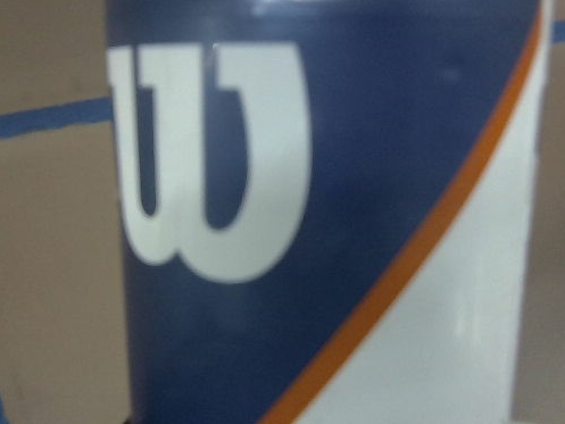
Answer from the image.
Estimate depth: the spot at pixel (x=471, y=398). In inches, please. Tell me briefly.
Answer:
In this image, the depth of the spot at pixel (x=471, y=398) is roughly 5.0 inches.
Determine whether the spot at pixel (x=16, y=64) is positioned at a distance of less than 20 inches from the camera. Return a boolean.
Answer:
true
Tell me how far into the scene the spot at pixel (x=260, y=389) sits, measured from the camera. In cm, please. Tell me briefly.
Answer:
Seen from the camera, the spot at pixel (x=260, y=389) lies at a depth of 10.2 centimeters.
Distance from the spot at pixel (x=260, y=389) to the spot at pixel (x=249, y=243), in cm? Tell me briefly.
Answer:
Straight-line distance, the spot at pixel (x=249, y=243) to the spot at pixel (x=260, y=389): 2.8 centimeters.
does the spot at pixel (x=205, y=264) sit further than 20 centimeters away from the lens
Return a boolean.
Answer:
false
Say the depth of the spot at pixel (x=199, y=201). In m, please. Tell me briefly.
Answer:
The spot at pixel (x=199, y=201) has a depth from the camera of 0.103 meters.
